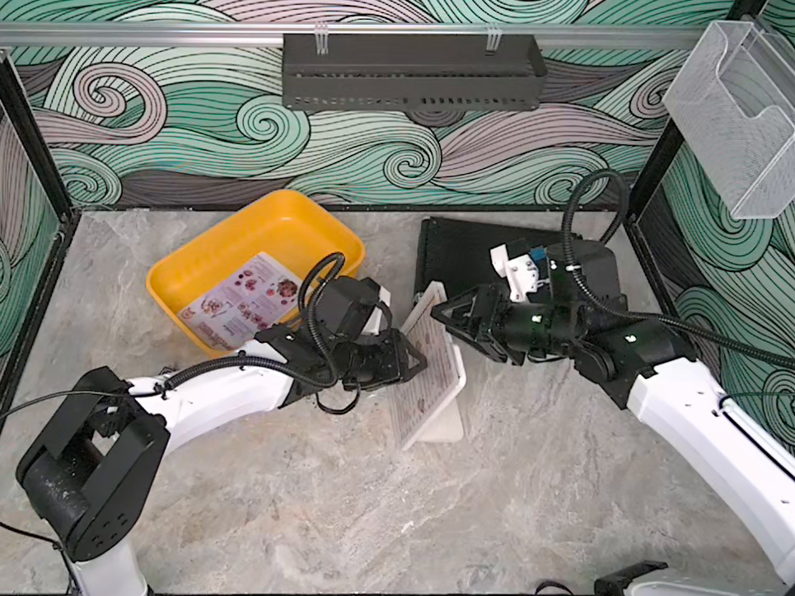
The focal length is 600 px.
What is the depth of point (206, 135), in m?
1.158
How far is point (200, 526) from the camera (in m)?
0.835
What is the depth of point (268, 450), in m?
0.911
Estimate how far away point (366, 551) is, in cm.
82.0
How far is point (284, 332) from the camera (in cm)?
67.6
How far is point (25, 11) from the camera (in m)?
0.955
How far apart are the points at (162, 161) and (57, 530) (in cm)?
82.6
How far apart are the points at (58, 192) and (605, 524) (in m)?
1.126
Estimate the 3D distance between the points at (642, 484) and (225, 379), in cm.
67.7
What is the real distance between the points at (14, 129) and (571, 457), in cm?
109.6
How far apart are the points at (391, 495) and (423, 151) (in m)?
0.648
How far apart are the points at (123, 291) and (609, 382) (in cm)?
83.8
